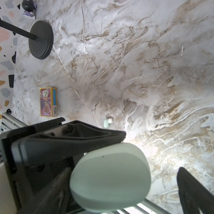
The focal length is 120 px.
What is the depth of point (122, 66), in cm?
28.8
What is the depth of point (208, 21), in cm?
21.4
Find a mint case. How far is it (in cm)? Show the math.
Position in the image: (111, 178)
Endpoints: (70, 190), (149, 167)
Size in the image = √((149 - 70)² + (190 - 167)²) = 82 px
Physical size ≈ 6.0 cm
Distance = focal length · physical size / size in the image = 120 · 6.0 / 82 = 8.8 cm
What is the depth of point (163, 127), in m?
0.253
